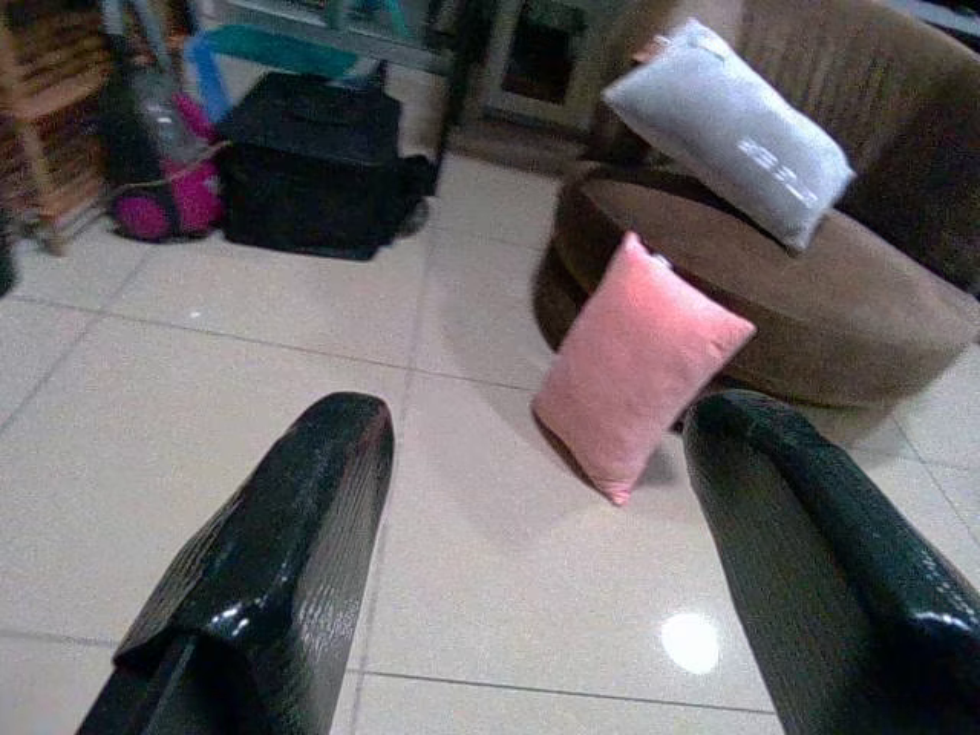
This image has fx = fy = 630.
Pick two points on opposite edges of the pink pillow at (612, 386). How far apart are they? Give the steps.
Physical size ≈ 32.8 cm
Edges: (567, 446), (689, 285)
Apparent size = √((689 − 567)² + (446 − 285)²) = 202 px
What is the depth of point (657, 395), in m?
0.931
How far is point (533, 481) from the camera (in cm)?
103.9
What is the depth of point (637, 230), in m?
1.033
